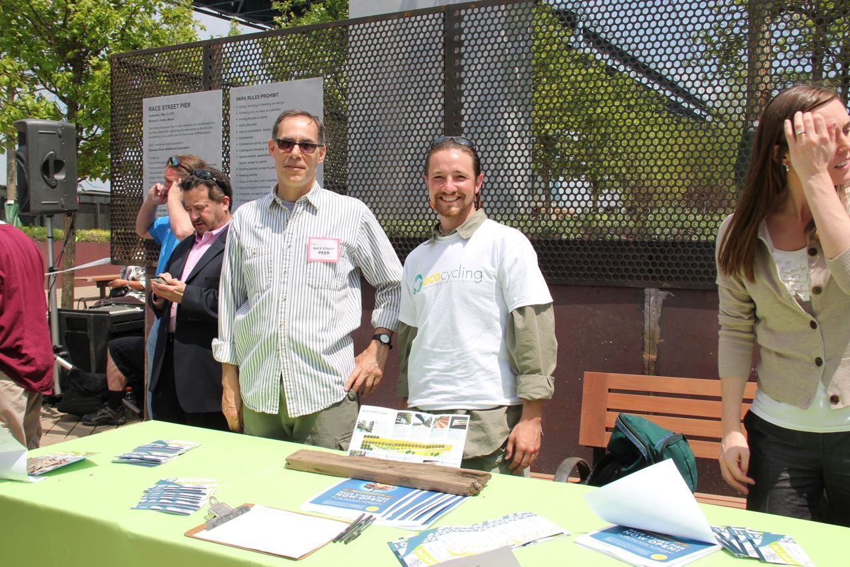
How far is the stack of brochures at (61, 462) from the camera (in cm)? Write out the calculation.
Edge pixels: (26, 464), (92, 454)
Actual size ≈ 21.0 cm
Size in pixels = √((92 - 26)² + (464 - 454)²) = 67 px
Focal length ≈ 670 px
Depth = focal length · actual size / size in pixels = 670 · 21.0 / 67 = 210.0 cm
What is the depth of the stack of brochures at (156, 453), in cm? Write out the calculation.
Edge pixels: (117, 463), (191, 441)
Actual size ≈ 25.8 cm
Size in pixels = √((191 - 117)² + (463 - 441)²) = 77 px
Depth = focal length · actual size / size in pixels = 670 · 25.8 / 77 = 224.5 cm
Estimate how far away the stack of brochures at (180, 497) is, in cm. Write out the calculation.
Edge pixels: (132, 508), (217, 483)
Actual size ≈ 24.2 cm
Size in pixels = √((217 - 132)² + (508 - 483)²) = 89 px
Depth = focal length · actual size / size in pixels = 670 · 24.2 / 89 = 182.2 cm
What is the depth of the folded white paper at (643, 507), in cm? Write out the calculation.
Edge pixels: (585, 496), (718, 543)
Actual size ≈ 32.0 cm
Size in pixels = √((718 - 585)² + (543 - 496)²) = 141 px
Depth = focal length · actual size / size in pixels = 670 · 32.0 / 141 = 152.1 cm
